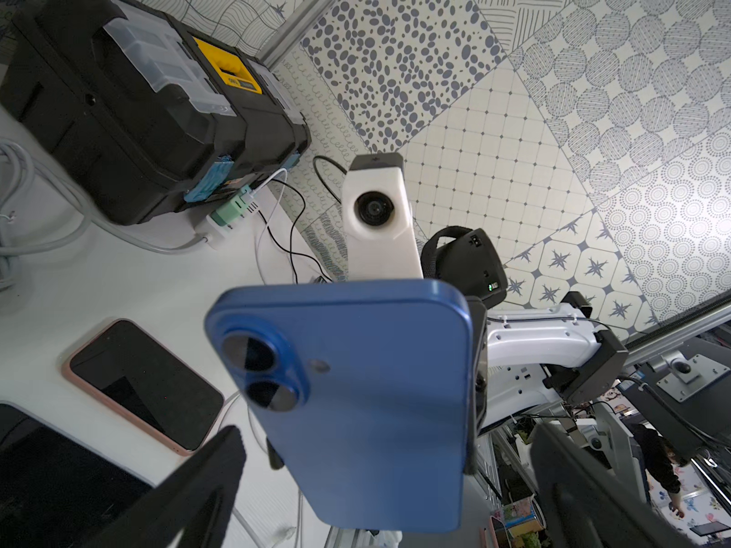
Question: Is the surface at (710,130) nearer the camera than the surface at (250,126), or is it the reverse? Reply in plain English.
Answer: Looking at the surface at (710,130) and the surface at (250,126), the camera sits closer to the surface at (250,126).

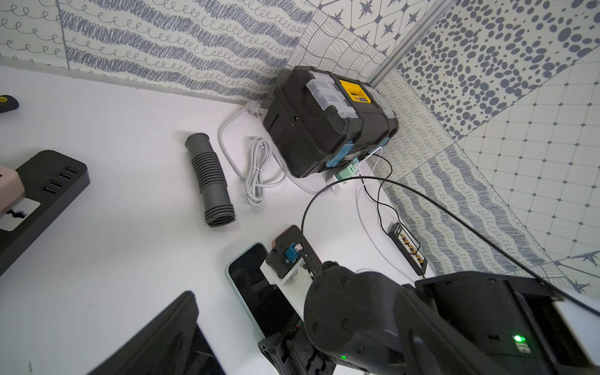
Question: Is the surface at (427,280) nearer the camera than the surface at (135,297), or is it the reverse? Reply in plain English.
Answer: Looking at the surface at (427,280) and the surface at (135,297), the camera sits closer to the surface at (427,280).

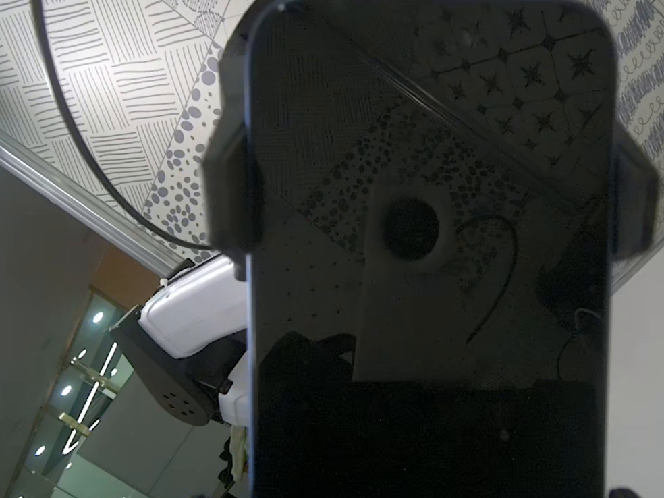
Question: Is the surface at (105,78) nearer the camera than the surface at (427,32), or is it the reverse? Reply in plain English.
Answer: Looking at the surface at (105,78) and the surface at (427,32), the camera sits closer to the surface at (427,32).

